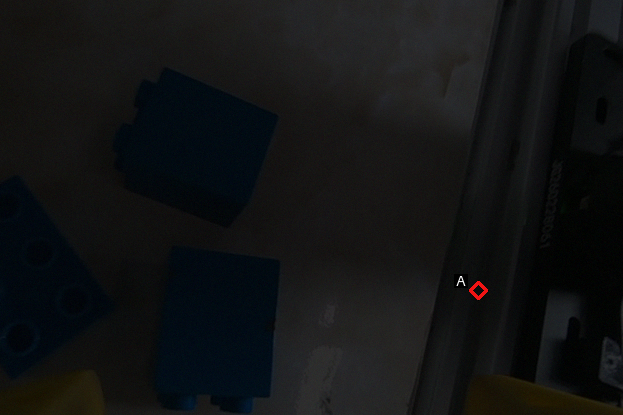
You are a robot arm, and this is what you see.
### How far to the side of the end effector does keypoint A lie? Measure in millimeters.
right by 79

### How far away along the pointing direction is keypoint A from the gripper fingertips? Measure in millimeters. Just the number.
99

